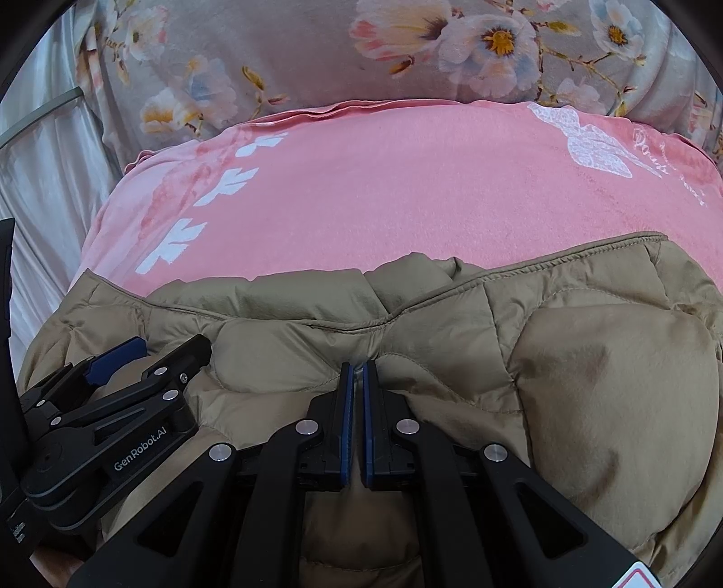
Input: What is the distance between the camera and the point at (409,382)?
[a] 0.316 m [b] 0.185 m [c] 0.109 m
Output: c
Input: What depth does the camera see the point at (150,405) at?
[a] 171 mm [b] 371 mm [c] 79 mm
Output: c
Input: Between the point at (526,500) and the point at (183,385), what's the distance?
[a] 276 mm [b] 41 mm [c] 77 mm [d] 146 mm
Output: d
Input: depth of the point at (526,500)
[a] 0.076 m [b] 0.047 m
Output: b
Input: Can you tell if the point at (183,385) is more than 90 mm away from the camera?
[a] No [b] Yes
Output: b
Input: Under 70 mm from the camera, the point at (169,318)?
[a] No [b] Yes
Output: a
